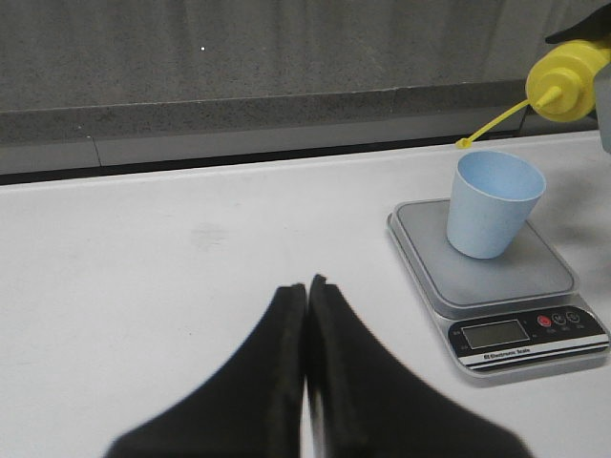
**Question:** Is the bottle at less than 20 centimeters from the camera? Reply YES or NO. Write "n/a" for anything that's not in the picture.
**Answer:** NO

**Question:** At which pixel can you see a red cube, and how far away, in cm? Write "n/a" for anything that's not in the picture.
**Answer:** n/a

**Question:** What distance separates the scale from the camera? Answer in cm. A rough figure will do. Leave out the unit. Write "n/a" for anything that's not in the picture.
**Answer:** 44

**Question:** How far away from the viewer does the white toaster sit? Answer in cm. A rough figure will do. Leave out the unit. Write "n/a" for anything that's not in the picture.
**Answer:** n/a

